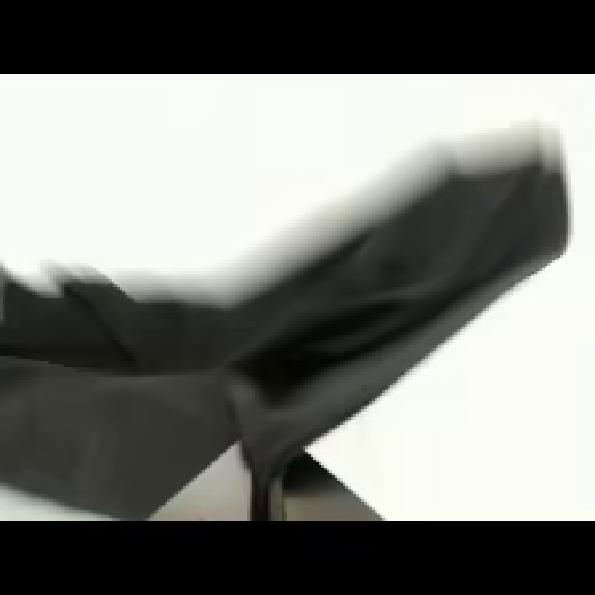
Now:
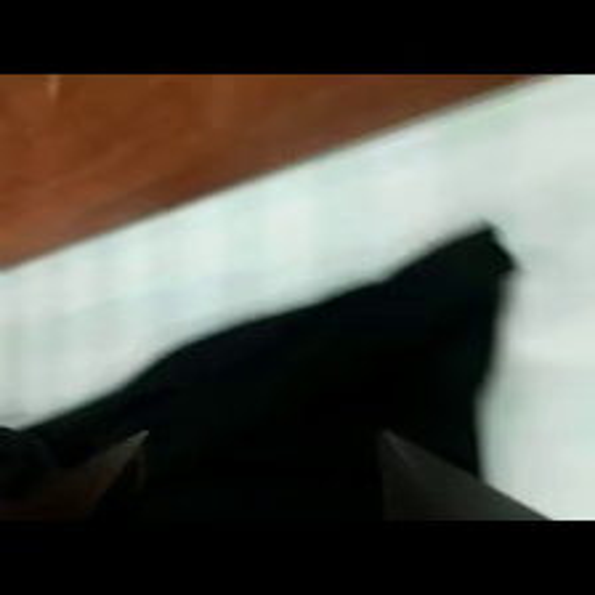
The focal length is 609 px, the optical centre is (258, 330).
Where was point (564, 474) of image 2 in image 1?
out of view
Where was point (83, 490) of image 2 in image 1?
on the gripper
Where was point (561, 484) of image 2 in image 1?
out of view
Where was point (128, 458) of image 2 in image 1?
on the gripper
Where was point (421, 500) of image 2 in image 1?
on the gripper
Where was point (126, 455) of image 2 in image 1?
on the gripper
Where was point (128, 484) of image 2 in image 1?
on the gripper
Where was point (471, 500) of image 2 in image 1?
on the gripper
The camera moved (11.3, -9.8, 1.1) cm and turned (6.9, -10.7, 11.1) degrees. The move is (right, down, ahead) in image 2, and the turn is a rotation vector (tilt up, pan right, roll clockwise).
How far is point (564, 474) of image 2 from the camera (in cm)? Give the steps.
Match in image 1: out of view, so can't triangulate
Estimated depth ~ 28.4 cm
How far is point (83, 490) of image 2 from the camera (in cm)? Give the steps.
Match in image 1: it moves with the camera, so can't triangulate
Estimated depth ~ 14.6 cm
